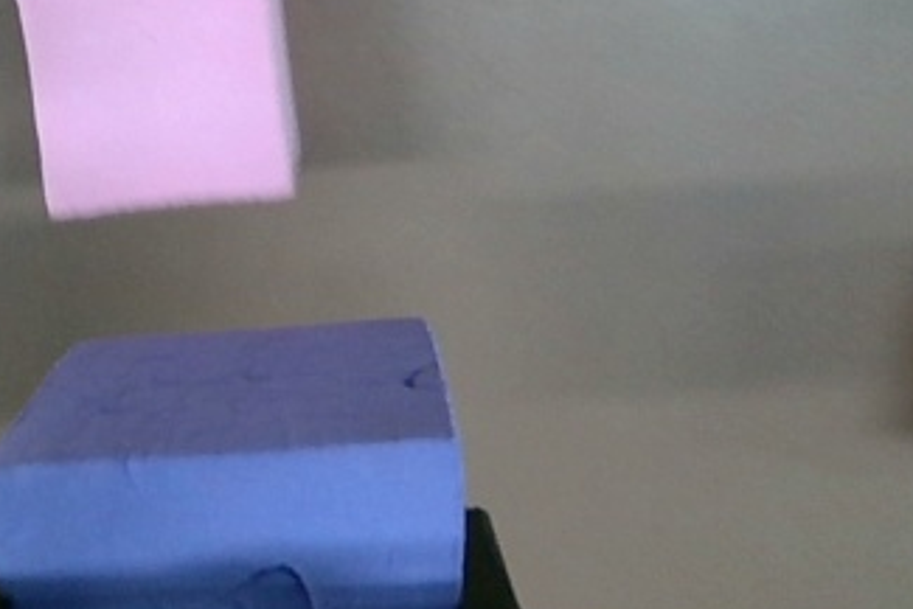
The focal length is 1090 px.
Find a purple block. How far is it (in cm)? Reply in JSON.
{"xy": [223, 514], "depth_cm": 12.6}
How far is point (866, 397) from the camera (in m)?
0.326
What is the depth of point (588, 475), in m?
0.331
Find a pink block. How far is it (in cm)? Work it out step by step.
Pixel: (155, 37)
Opposite edges: (34, 88), (286, 61)
Size in the image = sqrt((286 - 34)**2 + (88 - 61)**2) = 253 px
Physical size ~ 5.8 cm
Distance from the camera = focal length * physical size / size in the image = 1090 * 5.8 / 253 = 25.0 cm
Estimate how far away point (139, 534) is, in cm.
12.7
